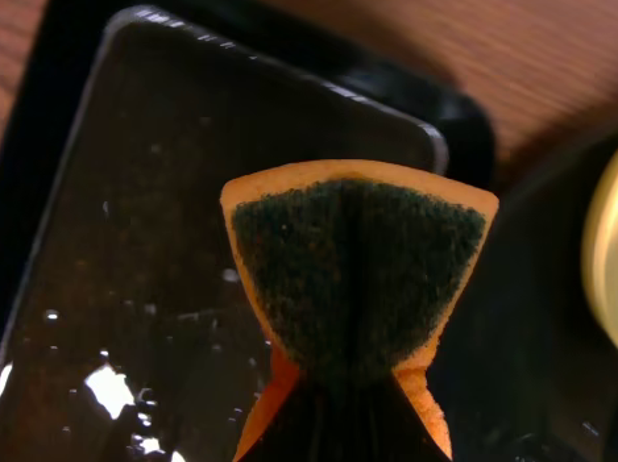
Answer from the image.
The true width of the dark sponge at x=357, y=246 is 4.3 centimetres.
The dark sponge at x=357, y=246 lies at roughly 8.0 centimetres from the camera.
